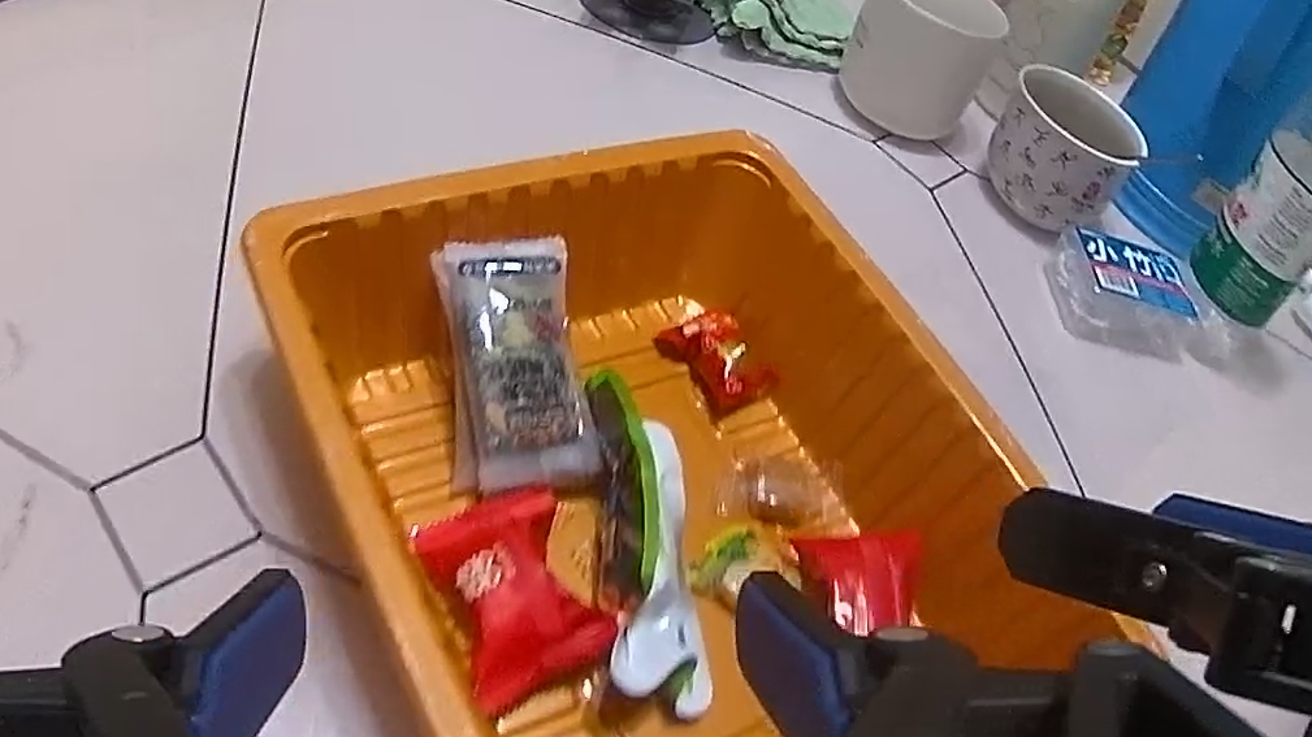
If a laser dot intended for the small red candy at 721,354 fell on the grey packet at 512,359, would the dot be off to the left or right of where it should be?
A. left
B. right
Answer:
A. left
In a Cartesian frame with y pointing up over the image, would subtracting the y of the white-and-green wrapper from the y of the small red candy at 721,354 give a negative or positive number?
A. positive
B. negative
Answer:
A. positive
Pick false or true: the small red candy at 721,354 is to the right of the grey packet at 512,359.
A. false
B. true
Answer:
B. true
